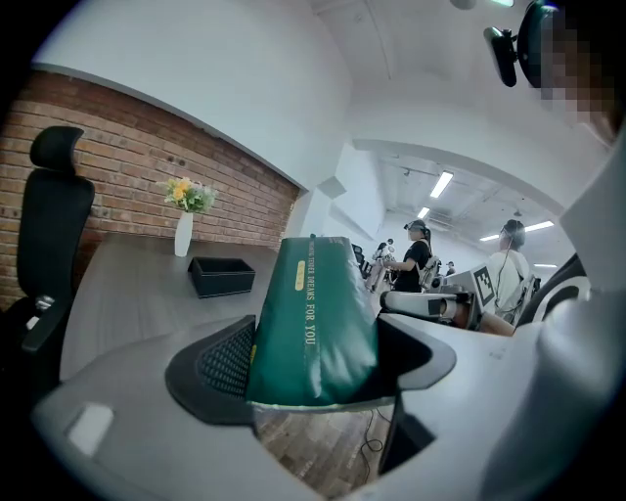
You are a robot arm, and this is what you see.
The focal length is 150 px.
**Question:** How far is the container at <222, 277> from where the picture was taken?
**Answer:** around 1.4 feet

**Question:** How far is the point at <286, 227> from where the picture was taken?
**Answer:** around 4.9 feet

**Question:** How far is the point at <239, 172> from where the picture was taken?
**Answer:** around 2.9 feet

**Question:** How far is the point at <270, 238> from where the picture was taken?
**Answer:** around 4.5 feet

